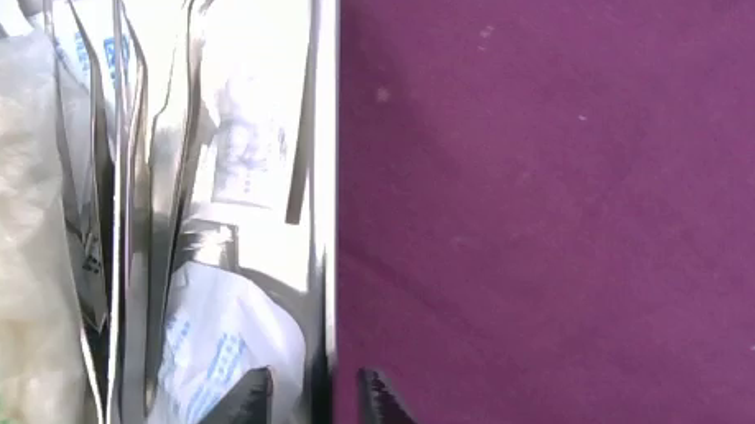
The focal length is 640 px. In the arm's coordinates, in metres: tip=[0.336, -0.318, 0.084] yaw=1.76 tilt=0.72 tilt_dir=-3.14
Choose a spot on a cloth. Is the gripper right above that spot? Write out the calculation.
Cloth: at (602, 175)
Where the gripper would land: (303, 358)
Error right in the image: about 0.110 m
Error up in the image: about 0.050 m
Image right, in the arm's axes = (cos(yaw), sin(yaw)) = (cos(1.76), sin(1.76)) = (-0.188, 0.982)
Image up, in the arm's axes = (-sin(yaw), cos(yaw)) = (-0.982, -0.188)
Move = error right * image right + error up * image up = 0.110 * (-0.188, 0.982) + 0.050 * (-0.982, -0.188) = (-0.070, 0.099) m
Target = tip + move = (0.336, -0.318) + (-0.070, 0.099) = (0.266, -0.219) m
Distance to move = sqrt((-0.070)^2 + 0.099^2) = 0.121 m
Lined up (within 0.02 m)? 0.121 >= 0.02, so no
